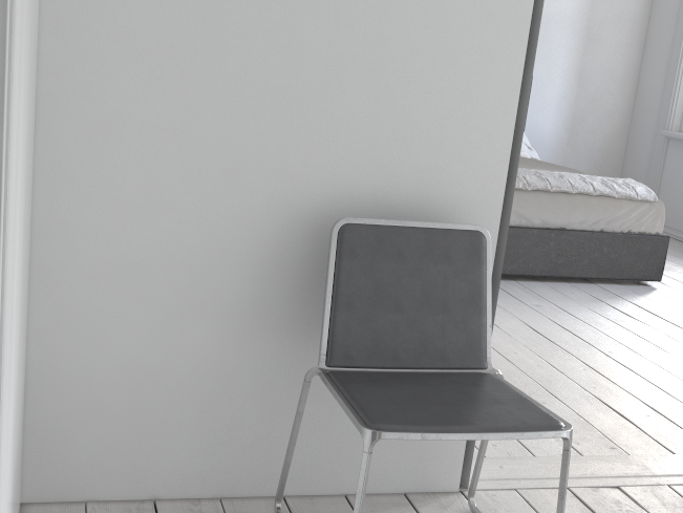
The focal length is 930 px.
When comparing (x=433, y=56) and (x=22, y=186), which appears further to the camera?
(x=433, y=56)

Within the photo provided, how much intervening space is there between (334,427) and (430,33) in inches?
41.8

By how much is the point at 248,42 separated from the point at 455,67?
534mm

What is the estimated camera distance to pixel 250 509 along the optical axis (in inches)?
95.5

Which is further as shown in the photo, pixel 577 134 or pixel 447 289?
pixel 577 134

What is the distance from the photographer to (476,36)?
235 centimetres

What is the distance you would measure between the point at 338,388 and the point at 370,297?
0.88ft

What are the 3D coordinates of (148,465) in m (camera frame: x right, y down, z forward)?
(-0.50, 0.54, 2.39)

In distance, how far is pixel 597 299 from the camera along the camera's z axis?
17.0ft

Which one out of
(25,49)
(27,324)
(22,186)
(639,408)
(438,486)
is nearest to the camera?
(25,49)

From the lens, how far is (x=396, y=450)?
2579 mm

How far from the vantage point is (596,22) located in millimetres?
7878

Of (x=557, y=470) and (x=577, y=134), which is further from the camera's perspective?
(x=577, y=134)

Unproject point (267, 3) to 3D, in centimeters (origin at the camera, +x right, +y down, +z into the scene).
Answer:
(-18, -60, 219)

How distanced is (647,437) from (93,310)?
2.00 meters

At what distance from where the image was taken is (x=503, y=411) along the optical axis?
2053 mm

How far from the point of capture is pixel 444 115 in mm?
2381

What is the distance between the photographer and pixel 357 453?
2548 mm

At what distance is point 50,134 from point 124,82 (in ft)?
0.68

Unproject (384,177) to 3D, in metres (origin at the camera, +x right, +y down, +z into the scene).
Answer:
(0.11, -0.20, 2.38)

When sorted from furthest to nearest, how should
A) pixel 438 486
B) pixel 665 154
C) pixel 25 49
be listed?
1. pixel 665 154
2. pixel 438 486
3. pixel 25 49

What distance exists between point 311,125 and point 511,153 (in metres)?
0.58

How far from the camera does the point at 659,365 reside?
13.4 ft
